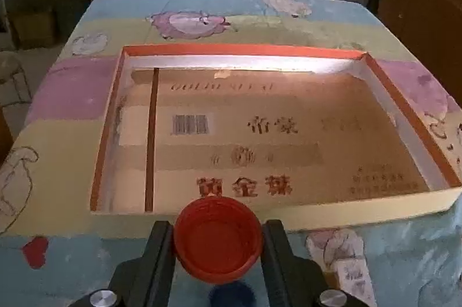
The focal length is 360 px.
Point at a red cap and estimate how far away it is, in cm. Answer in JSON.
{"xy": [218, 234], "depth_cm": 11.5}
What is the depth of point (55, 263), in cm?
21.5
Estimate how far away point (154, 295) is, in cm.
8.1
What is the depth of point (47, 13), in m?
1.60
